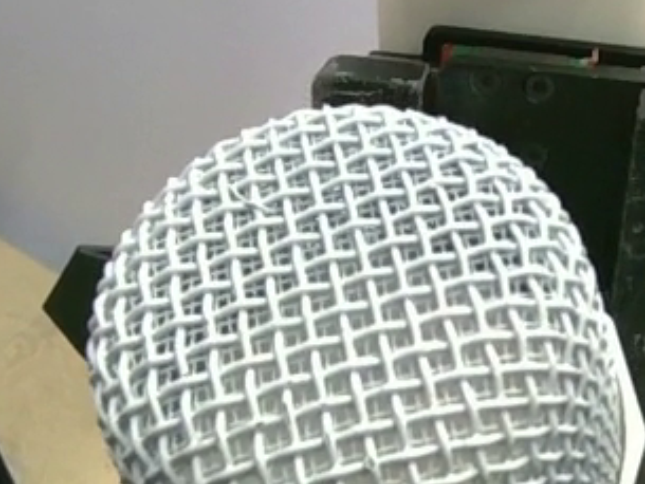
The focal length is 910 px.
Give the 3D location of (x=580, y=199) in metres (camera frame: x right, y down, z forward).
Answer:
(0.050, -0.008, 0.173)

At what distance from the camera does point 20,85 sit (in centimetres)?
79.6

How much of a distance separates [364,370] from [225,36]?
671 mm

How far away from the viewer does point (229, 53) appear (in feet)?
2.39

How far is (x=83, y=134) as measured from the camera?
0.79 metres

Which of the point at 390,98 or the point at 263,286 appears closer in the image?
the point at 263,286

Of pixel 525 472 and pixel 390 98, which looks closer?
pixel 525 472

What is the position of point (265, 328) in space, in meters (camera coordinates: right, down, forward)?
(-0.005, 0.008, 0.081)

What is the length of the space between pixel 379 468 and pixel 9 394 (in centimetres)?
61.6

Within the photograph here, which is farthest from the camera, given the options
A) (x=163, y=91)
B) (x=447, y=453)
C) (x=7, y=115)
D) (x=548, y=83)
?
(x=7, y=115)

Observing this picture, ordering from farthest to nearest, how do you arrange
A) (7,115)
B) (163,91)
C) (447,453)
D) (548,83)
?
(7,115), (163,91), (548,83), (447,453)

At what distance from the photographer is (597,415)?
83 mm

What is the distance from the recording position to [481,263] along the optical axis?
8.1 centimetres

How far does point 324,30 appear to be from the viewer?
697mm

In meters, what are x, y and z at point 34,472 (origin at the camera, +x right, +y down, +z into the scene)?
(-0.173, 0.143, 0.595)

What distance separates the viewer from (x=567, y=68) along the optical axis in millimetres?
167

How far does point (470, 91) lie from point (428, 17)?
0.065 feet

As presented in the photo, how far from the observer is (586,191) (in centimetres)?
17.2

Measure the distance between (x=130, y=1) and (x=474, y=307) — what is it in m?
0.71

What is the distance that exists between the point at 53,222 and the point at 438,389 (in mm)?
777

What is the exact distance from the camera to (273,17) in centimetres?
70.8

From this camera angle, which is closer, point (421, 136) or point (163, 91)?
point (421, 136)

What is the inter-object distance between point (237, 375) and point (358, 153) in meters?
0.02
